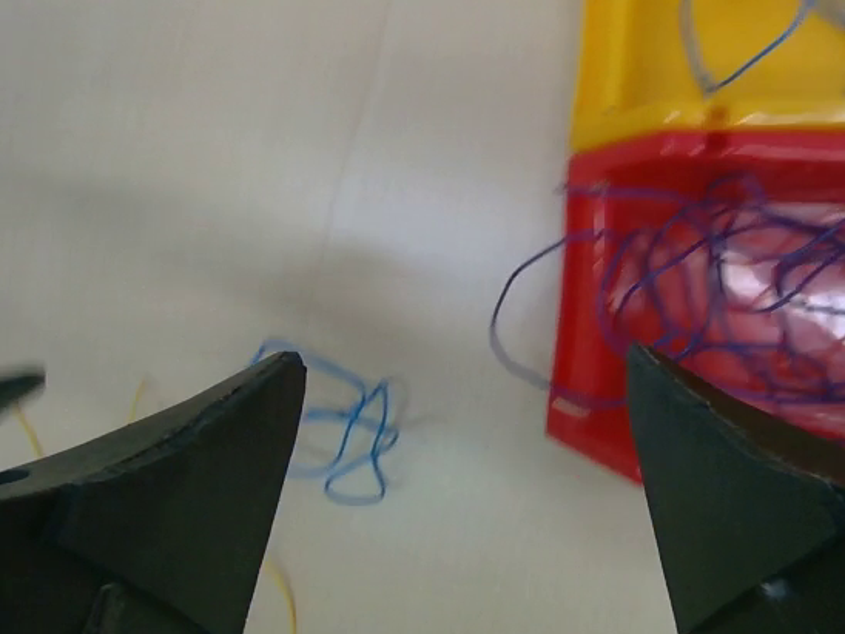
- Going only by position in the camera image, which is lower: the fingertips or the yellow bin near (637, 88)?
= the fingertips
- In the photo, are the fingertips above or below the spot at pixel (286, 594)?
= above
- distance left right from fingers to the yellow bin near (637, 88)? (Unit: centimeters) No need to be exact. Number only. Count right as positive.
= 7
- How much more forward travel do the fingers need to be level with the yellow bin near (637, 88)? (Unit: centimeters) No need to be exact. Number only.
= 15
